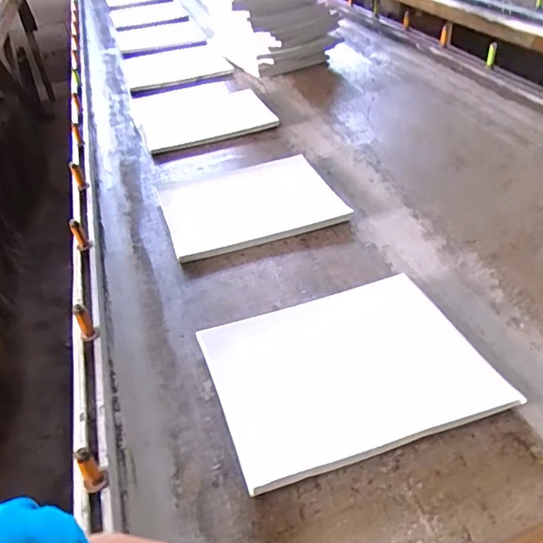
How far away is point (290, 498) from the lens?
1.509ft

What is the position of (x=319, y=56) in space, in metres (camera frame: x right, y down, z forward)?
(0.128, -0.572, 1.390)

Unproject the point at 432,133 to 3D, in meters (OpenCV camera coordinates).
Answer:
(0.309, -0.266, 1.005)

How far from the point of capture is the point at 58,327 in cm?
190.0

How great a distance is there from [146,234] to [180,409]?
0.355 meters

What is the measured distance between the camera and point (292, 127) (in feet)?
3.601

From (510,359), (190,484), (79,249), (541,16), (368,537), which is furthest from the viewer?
(541,16)

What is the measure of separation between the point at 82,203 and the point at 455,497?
28.09 inches

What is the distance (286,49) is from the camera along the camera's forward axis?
1.368m

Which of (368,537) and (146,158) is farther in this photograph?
(146,158)

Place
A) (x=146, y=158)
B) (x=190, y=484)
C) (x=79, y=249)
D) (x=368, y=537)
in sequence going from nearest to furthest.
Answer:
1. (x=368, y=537)
2. (x=190, y=484)
3. (x=79, y=249)
4. (x=146, y=158)

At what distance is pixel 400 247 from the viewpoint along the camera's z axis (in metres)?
0.729

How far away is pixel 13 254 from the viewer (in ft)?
7.831

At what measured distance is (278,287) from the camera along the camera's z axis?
0.693 meters

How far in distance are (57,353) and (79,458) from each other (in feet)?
5.062

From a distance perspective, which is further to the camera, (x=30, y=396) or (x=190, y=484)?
(x=30, y=396)

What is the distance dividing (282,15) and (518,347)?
3.589 feet

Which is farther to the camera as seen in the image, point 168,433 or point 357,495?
point 168,433

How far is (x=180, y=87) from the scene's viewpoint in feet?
4.409

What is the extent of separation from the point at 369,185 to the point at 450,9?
164.6cm

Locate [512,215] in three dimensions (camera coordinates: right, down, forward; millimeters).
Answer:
(353, -82, 764)

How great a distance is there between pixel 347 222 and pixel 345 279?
13.8cm

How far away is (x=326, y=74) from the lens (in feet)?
4.593
